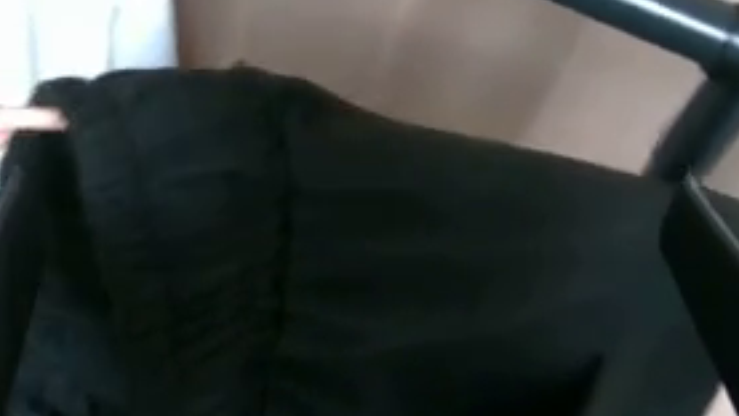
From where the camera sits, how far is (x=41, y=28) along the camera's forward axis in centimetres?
54.9

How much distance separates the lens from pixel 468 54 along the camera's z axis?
0.555 m

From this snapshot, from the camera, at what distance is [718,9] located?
0.296m

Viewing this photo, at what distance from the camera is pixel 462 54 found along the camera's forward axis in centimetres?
55.6

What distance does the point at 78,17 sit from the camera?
1.789ft

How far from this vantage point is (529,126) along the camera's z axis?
0.587 m
